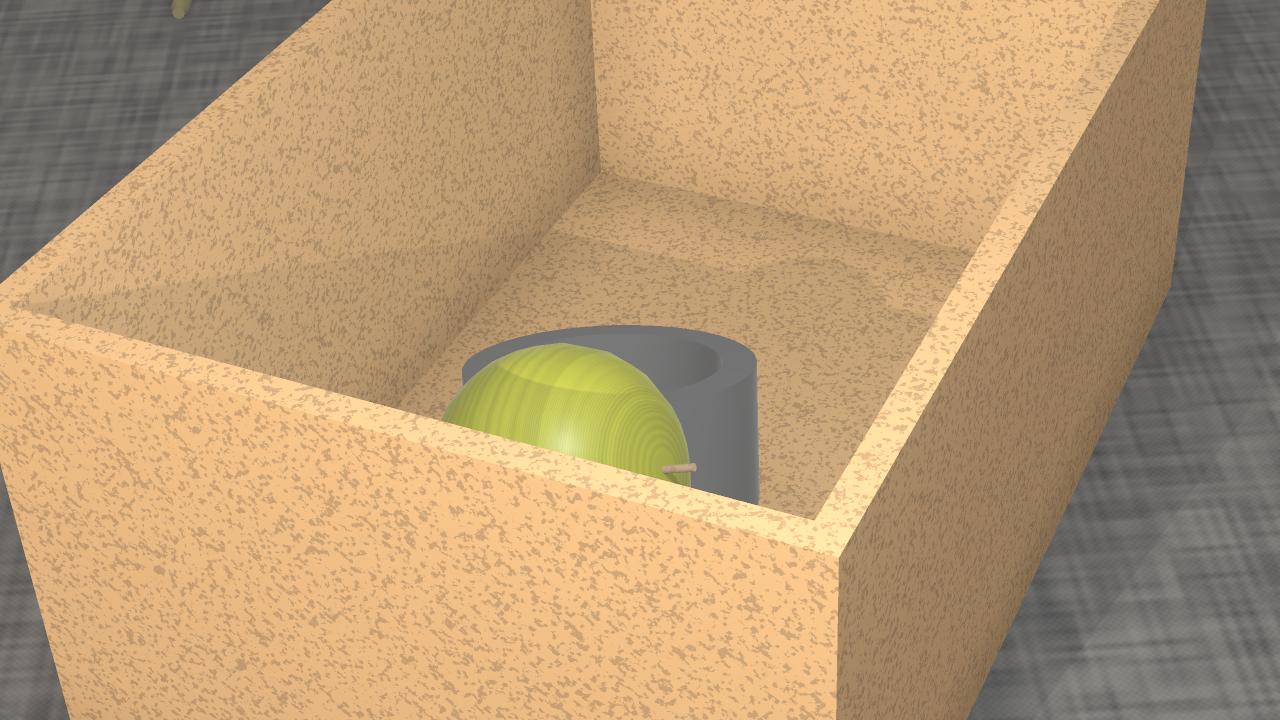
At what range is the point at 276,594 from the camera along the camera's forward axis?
0.634m

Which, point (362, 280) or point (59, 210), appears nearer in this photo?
point (362, 280)

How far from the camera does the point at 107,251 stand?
663mm

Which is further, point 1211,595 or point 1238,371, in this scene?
point 1238,371

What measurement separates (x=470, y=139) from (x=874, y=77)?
16.5 centimetres

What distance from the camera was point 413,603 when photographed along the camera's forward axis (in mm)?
609

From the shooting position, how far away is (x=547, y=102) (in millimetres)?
918

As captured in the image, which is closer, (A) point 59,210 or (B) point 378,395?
(B) point 378,395

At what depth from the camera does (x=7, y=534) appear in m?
0.810

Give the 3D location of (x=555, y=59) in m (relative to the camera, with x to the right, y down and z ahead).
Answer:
(-0.034, -0.123, 0.916)

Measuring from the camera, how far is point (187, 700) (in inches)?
26.91

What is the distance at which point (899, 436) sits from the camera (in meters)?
0.566

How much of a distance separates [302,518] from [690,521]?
122 millimetres

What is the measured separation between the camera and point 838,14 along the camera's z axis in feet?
2.908

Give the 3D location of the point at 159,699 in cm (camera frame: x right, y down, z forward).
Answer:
(-14.8, 10.4, 69.0)

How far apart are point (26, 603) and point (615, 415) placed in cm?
25.7

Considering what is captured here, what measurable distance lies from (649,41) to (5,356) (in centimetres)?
38.1

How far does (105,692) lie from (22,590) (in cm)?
10.1

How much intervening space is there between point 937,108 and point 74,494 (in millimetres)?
397

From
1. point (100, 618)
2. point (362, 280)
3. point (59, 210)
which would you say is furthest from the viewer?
point (59, 210)

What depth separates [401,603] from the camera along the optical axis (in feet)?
2.006

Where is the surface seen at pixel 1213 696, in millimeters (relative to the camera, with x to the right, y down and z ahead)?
(184, 108, 722)

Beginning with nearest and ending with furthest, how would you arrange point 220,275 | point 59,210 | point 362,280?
point 220,275
point 362,280
point 59,210
